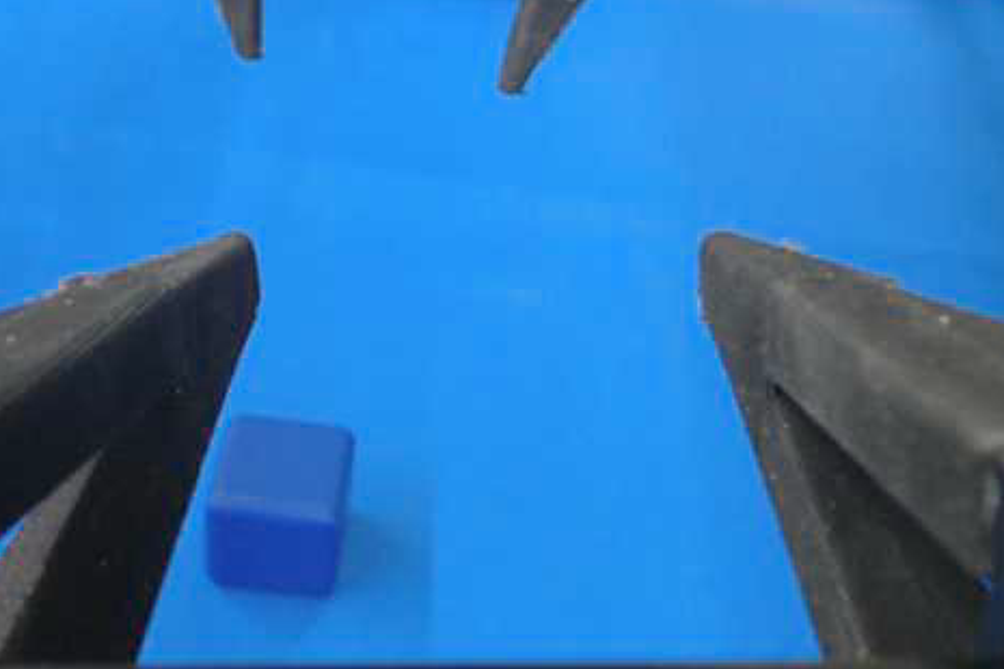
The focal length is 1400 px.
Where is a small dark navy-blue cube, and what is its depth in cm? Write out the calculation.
Location: (279, 493)
Endpoints: (268, 591), (286, 421)
Size in the image = √((286 − 268)² + (591 − 421)²) = 171 px
True size ≈ 5.3 cm
Depth = focal length × true size / size in the image = 1400 × 5.3 / 171 = 43.4 cm
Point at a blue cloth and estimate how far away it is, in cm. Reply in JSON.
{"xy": [39, 115], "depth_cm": 59.9}
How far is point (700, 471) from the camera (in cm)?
50.9
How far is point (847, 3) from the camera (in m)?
0.765
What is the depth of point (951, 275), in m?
0.604
